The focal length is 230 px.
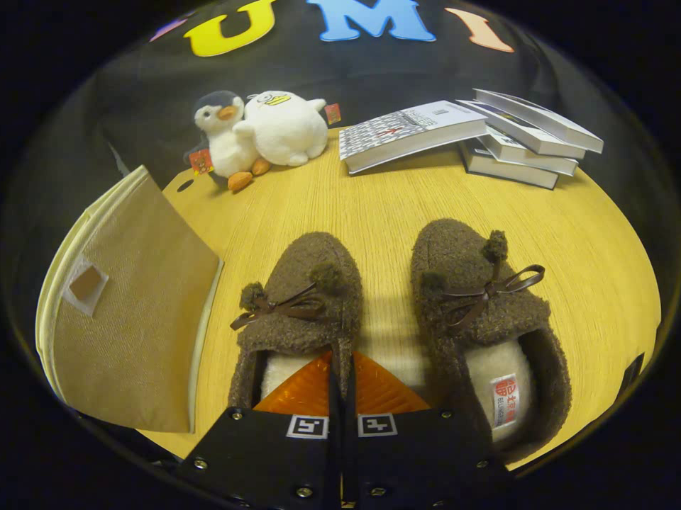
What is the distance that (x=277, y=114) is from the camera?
1.075 ft

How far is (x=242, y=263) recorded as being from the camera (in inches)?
11.38

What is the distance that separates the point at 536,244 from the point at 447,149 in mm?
270

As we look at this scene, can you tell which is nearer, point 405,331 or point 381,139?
point 405,331

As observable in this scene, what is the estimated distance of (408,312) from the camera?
0.203m

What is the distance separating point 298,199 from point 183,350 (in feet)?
0.940

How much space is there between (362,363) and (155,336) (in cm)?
19.1

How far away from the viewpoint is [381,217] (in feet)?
0.951

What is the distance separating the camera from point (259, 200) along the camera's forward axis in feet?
1.207

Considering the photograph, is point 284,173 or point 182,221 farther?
point 284,173

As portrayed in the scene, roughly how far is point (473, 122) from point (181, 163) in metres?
0.883

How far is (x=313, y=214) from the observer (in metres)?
0.319

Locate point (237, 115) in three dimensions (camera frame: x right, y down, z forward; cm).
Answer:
(-18.6, -29.3, 31.6)

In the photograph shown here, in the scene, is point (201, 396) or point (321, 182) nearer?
point (201, 396)

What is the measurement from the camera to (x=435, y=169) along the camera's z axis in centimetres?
33.2

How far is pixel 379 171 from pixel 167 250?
1.062 feet

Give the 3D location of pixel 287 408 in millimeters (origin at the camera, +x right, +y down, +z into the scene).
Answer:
(-23, 75, 77)

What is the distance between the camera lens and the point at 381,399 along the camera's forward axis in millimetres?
85

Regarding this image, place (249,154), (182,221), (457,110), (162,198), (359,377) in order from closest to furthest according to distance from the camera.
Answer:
(359,377)
(162,198)
(182,221)
(457,110)
(249,154)

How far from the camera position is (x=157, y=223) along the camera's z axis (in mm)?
170

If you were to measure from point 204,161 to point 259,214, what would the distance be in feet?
0.585

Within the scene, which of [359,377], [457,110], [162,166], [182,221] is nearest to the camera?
[359,377]

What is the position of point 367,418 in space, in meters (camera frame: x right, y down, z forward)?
(0.010, 0.069, 0.065)
